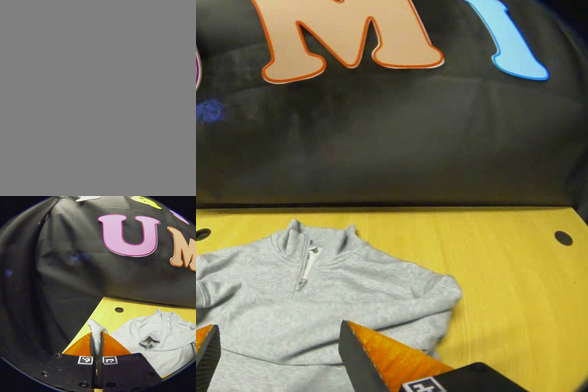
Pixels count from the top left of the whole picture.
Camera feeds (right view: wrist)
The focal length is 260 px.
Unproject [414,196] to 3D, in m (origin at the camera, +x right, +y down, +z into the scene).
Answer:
(0.052, 0.000, 0.578)

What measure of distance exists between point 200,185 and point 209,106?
9.48 inches

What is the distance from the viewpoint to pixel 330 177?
0.540 m

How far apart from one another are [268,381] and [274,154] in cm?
48.2

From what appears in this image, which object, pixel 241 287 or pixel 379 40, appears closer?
pixel 241 287

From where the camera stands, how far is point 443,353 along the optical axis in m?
0.258

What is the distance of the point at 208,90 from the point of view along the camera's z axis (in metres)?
0.389

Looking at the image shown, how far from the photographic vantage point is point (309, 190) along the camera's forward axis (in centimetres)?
55.2

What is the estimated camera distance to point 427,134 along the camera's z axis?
51.4 cm

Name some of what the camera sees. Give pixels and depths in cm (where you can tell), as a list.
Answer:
- black cloth wall [321, 144]: 50.2 cm
- wooden table [527, 302]
- grey sweatshirt [290, 342]: 23.9 cm

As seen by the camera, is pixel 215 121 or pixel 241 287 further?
pixel 215 121

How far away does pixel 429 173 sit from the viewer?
0.553m

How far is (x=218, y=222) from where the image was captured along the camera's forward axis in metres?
0.531

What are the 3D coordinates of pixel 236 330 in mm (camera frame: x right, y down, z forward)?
(-190, 209, 246)

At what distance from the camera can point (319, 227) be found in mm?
514

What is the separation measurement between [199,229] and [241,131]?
31.6 cm

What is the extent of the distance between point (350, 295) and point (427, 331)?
0.144 m

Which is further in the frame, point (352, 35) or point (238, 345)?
point (352, 35)
